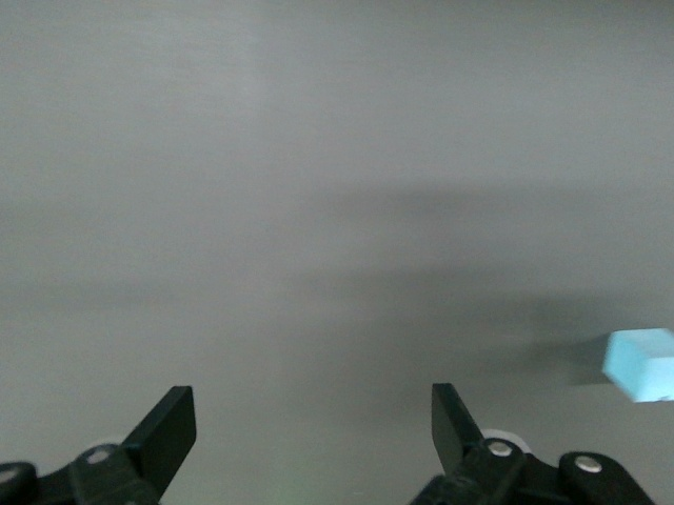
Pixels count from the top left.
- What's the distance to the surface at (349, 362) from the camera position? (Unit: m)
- Roughly 0.501 meters.
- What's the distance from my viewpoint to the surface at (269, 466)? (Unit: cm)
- Roughly 55.2 centimeters.
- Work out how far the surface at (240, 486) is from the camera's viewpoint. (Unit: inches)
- Roughly 22.1 inches.
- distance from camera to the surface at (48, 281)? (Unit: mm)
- Roughly 455 millimeters.
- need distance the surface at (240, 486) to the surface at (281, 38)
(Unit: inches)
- Roughly 22.1 inches.
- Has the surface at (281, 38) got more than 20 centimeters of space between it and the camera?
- Yes.
